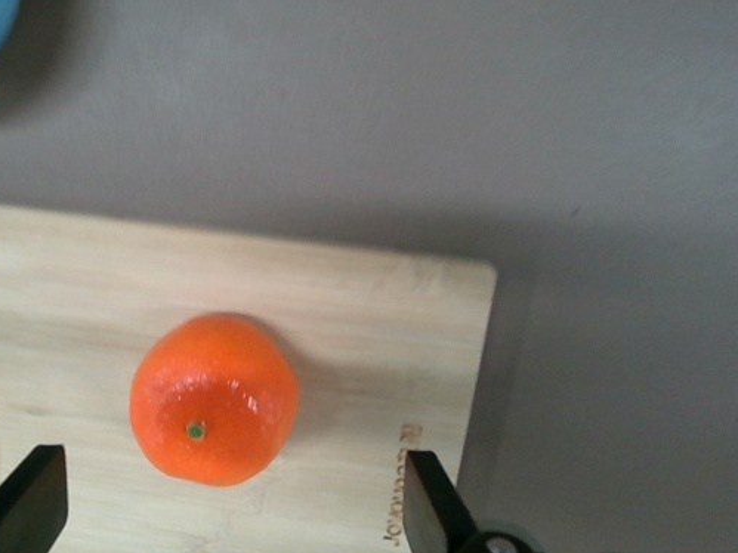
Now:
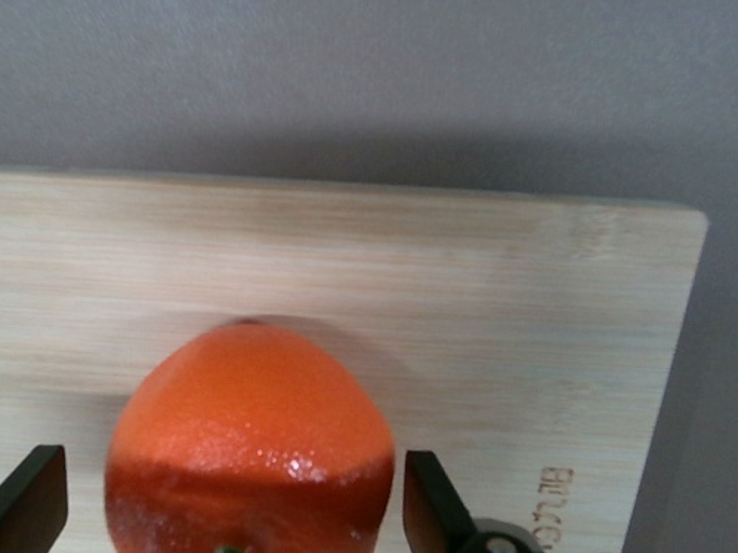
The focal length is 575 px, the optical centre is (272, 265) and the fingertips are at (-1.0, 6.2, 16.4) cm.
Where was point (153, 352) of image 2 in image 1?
[164, 330]
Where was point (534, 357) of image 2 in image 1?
[395, 350]
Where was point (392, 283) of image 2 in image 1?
[310, 298]
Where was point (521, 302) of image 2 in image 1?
[386, 315]
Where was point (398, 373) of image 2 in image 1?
[312, 354]
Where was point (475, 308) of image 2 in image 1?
[358, 317]
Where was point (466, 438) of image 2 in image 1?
[354, 400]
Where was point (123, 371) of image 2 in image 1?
[145, 341]
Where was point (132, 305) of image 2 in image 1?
[154, 300]
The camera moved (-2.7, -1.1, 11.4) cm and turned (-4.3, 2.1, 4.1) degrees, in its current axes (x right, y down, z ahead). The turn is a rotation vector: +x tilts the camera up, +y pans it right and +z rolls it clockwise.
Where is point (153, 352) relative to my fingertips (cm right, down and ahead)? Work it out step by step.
Same point in image 1: (164, 330)
Lens distortion: small
Corrected for the turn = (164, 330) rotated by (4.3, -2.1, -4.1) degrees = (146, 295)
Shift in y = 295 - 352 = -57 px
Pixels from centre = 295 - 265 = 30 px
Depth = (focal length · move down - pixels from centre · move ahead) / shift = (575 · (-1.1) - 30 · 11.4) / (-57) = (-632.5 - 342) / (-57) = -974.5 / (-57) = 17.1 cm
Right of the camera = (x - centre x) · depth / focal length = (153 - 272) · 17.1 / 575 = -3.5 cm
Down from the camera = (y - centre y) · depth / focal length = (352 - 265) · 17.1 / 575 = 2.6 cm
Offset = (right, down, depth) - fingertips = (-3.5, 2.6, 17.1) - (-1.0, 6.2, 16.4) = (-2.5, -3.6, 0.7) cm
Between the fingers? no
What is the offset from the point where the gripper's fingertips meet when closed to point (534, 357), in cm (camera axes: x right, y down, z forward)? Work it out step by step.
Same point in image 1: (395, 350)
Lens distortion: small
Corrected for the turn = (395, 350) rotated by (4.3, -2.1, -4.1) degrees = (376, 298)
Shift in x = 376 - 534 = -158 px
Pixels from centre = 376 - 272 = 104 px
Depth = (focal length · move right - pixels from centre · move ahead) / shift = (575 · (-2.7) - 104 · 11.4) / (-158) = (-1552.5 - 1185.6) / (-158) = -2738.1 / (-158) = 17.3 cm
Right of the camera = (x - centre x) · depth / focal length = (534 - 272) · 17.3 / 575 = 7.9 cm
Down from the camera = (y - centre y) · depth / focal length = (357 - 265) · 17.3 / 575 = 2.8 cm
Offset = (right, down, depth) - fingertips = (7.9, 2.8, 17.3) - (-1.0, 6.2, 16.4) = (8.9, -3.4, 0.9) cm
Between the fingers? no
